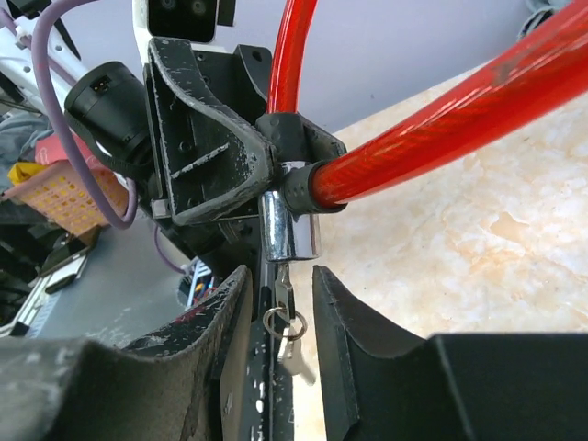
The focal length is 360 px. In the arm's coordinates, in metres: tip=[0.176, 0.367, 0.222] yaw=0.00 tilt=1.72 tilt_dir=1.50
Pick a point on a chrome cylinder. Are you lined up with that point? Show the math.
Chrome cylinder: at (287, 230)
Where the gripper would land if lowered straight down: (284, 272)
Error right in the picture ≈ 0.010 m
Error up in the picture ≈ 0.003 m
Picture right, in the arm's axes = (cos(yaw), sin(yaw)) = (cos(0.00), sin(0.00)) = (1.000, 0.000)
Picture up, in the arm's axes = (-sin(yaw), cos(yaw)) = (0.000, 1.000)
Move = error right × picture right + error up × picture up = 0.010 × (1.000, 0.000) + 0.003 × (0.000, 1.000) = (0.010, 0.003) m
Goal = tip + move = (0.176, 0.367) + (0.010, 0.003) = (0.186, 0.370) m
Length of the move = √(0.010² + 0.003²) = 0.010 m
Lined up (within 0.02 m)? 0.010 < 0.02, so yes
